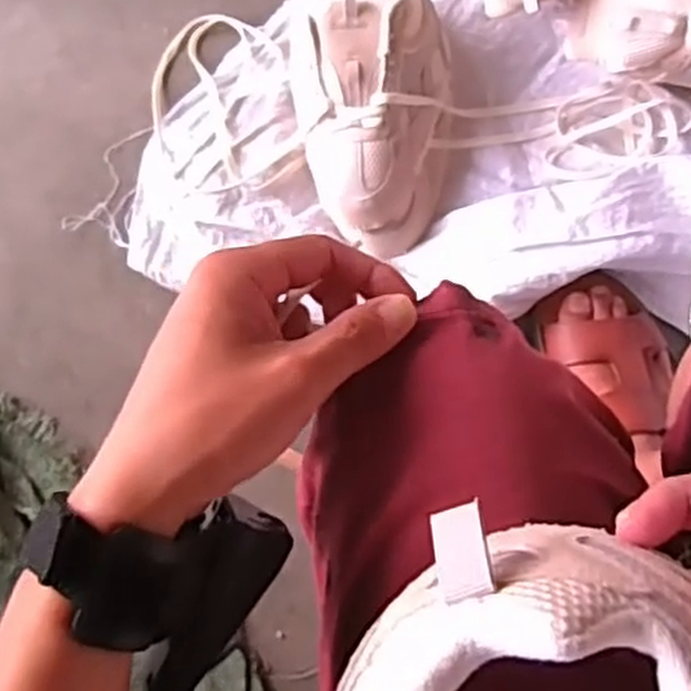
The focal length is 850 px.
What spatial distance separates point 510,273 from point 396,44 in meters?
0.222

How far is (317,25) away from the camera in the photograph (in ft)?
2.308

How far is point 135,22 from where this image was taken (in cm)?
83.6

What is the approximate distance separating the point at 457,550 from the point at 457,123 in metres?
0.594

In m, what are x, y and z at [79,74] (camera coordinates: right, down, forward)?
(-0.274, -0.279, 0.838)

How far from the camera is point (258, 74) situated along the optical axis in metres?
0.810

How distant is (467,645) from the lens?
0.809ft

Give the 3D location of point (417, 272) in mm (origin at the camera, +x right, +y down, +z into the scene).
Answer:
(67, -70, 786)

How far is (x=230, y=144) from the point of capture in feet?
2.616

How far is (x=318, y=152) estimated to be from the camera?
0.775 m

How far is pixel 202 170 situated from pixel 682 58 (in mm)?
440

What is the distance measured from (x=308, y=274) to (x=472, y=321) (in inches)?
2.70

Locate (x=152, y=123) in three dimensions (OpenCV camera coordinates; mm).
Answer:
(-197, -226, 835)

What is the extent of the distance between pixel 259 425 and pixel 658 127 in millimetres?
615

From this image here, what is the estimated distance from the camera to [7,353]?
852mm

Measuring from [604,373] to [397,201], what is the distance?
0.761 ft

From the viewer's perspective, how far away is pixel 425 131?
29.91 inches

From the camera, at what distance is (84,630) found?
0.280 meters
